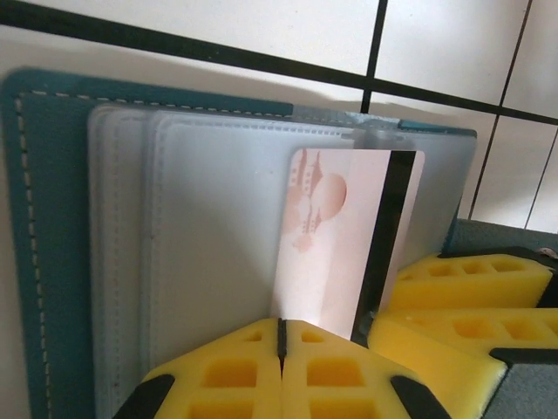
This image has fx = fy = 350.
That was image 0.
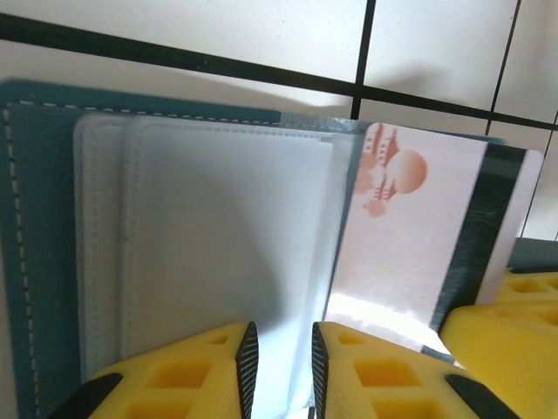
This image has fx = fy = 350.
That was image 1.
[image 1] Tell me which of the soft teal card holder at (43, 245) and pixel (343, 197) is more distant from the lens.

pixel (343, 197)

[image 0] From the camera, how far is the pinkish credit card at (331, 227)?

9.4cm

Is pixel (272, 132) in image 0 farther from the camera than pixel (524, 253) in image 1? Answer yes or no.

no

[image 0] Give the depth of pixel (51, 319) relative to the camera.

6.5cm

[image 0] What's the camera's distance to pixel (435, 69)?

12.4cm

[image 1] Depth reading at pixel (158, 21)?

6.8cm

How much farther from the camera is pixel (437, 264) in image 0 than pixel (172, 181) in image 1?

7.2cm

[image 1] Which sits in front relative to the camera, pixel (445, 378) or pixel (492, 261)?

pixel (445, 378)

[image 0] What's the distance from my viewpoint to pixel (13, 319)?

6.5cm

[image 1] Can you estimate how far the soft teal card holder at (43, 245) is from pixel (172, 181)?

2.6cm

